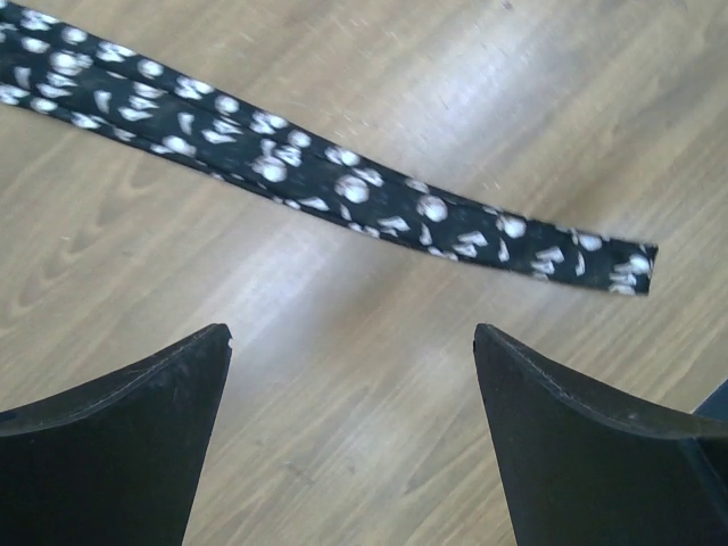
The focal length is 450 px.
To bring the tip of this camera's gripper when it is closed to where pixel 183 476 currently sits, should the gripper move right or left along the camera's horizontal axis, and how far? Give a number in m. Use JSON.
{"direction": "left", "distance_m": 0.041}

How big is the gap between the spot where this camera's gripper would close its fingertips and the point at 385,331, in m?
0.162

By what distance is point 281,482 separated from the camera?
0.310 m

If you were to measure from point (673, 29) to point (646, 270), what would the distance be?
16.9cm

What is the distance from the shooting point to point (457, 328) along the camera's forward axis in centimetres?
31.0

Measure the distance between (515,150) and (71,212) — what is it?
309 millimetres

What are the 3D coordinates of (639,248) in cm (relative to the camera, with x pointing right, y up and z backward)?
(19.1, 2.1, -30.9)

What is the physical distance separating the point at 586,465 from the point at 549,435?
0.57 inches

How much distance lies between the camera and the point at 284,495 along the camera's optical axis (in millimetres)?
310

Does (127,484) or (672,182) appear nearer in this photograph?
(127,484)

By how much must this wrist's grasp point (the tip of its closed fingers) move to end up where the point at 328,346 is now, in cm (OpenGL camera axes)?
(-2.0, -2.8, -15.9)

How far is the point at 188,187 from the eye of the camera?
0.303m

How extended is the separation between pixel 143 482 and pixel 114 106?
27.6 cm

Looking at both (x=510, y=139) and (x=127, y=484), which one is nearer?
(x=127, y=484)

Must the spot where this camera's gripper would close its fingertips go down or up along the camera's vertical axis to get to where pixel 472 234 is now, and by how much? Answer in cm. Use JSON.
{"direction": "up", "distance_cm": 4.8}

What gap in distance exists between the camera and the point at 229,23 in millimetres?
301

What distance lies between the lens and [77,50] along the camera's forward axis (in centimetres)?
29.5

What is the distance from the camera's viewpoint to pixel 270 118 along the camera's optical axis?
0.988 ft

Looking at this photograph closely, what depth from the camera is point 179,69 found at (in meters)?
0.301

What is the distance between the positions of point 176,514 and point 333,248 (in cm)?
21.4

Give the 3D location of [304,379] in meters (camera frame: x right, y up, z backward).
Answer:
(-0.043, -0.070, -0.308)

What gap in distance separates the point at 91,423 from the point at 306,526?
0.278 metres

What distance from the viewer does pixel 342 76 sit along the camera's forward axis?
0.995 ft

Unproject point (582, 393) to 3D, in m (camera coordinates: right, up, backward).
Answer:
(0.042, -0.022, -0.086)
